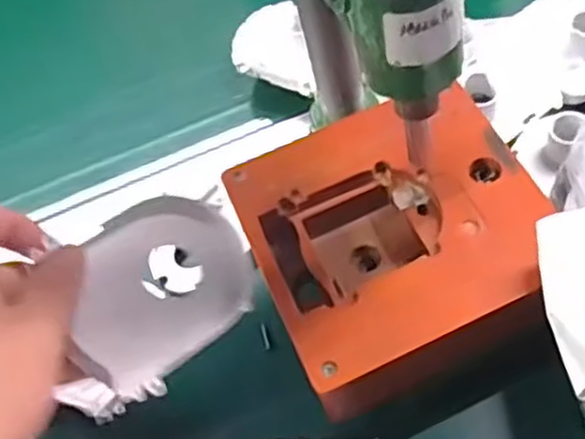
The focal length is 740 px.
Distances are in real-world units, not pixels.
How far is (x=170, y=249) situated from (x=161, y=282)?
1.5 cm

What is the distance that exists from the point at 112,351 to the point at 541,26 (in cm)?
38.0

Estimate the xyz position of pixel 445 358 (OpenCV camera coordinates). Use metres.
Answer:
(0.082, 0.074, 0.387)

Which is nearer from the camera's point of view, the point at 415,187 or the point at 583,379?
the point at 583,379

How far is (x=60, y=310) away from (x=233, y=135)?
11.43 inches

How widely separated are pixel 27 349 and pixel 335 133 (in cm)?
20.3

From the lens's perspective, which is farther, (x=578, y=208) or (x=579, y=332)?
(x=578, y=208)

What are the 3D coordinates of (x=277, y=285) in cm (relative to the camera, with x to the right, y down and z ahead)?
(-0.7, 3.4, 38.1)

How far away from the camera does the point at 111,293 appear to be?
31.9 cm

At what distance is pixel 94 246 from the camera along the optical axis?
318mm

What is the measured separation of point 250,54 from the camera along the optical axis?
1.763 ft

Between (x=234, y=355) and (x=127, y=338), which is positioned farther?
(x=234, y=355)

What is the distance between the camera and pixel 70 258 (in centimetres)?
31.3

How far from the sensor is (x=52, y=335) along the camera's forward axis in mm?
281

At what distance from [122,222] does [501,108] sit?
27.5 cm

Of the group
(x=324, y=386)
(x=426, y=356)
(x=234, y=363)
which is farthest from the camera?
(x=234, y=363)

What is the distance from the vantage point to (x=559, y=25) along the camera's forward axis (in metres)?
0.519

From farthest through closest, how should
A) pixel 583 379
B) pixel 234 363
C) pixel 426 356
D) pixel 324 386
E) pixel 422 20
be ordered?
pixel 234 363 → pixel 426 356 → pixel 324 386 → pixel 583 379 → pixel 422 20

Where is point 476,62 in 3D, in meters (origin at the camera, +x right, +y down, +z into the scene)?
(0.128, -0.110, 0.503)

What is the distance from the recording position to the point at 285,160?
412mm

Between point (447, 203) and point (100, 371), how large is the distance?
7.38 inches

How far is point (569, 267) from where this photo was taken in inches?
12.72

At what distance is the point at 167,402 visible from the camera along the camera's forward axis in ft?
1.399
